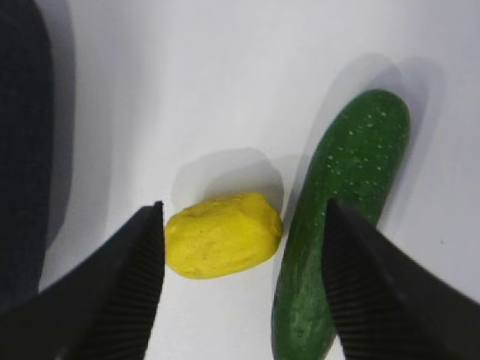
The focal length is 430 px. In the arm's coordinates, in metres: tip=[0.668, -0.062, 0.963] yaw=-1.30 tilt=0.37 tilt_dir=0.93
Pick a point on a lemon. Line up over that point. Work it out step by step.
Lemon: pixel (219, 237)
Spot straight below the gripper: (293, 149)
Error right in the image ≈ -0.039 m
Error up in the image ≈ -0.047 m
Image right, in the arm's axes = (cos(yaw), sin(yaw)) = (cos(-1.30), sin(-1.30)) = (0.267, -0.964)
Image up, in the arm's axes = (-sin(yaw), cos(yaw)) = (0.964, 0.267)
Move = error right × image right + error up × image up = -0.039 × (0.267, -0.964) + (-0.047) × (0.964, 0.267) = (-0.056, 0.025) m
Goal = tip + move = (0.668, -0.062) + (-0.056, 0.025) = (0.612, -0.037) m
Distance to move = √((-0.056)² + 0.025²) = 0.061 m
Lined up before the move (within 0.02 m)? 0.061 ≥ 0.02, so no
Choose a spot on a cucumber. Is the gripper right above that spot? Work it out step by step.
Cucumber: pixel (359, 152)
Spot straight below the gripper: (293, 149)
Error right in the image ≈ 0.038 m
Error up in the image ≈ 0.004 m
Image right, in the arm's axes = (cos(yaw), sin(yaw)) = (cos(-1.30), sin(-1.30)) = (0.267, -0.964)
Image up, in the arm's axes = (-sin(yaw), cos(yaw)) = (0.964, 0.267)
Move = error right × image right + error up × image up = 0.038 × (0.267, -0.964) + 0.004 × (0.964, 0.267) = (0.014, -0.036) m
Goal = tip + move = (0.668, -0.062) + (0.014, -0.036) = (0.682, -0.098) m
Distance to move = √(0.014² + (-0.036)²) = 0.039 m
Lined up (within 0.02 m)? 0.039 ≥ 0.02, so no
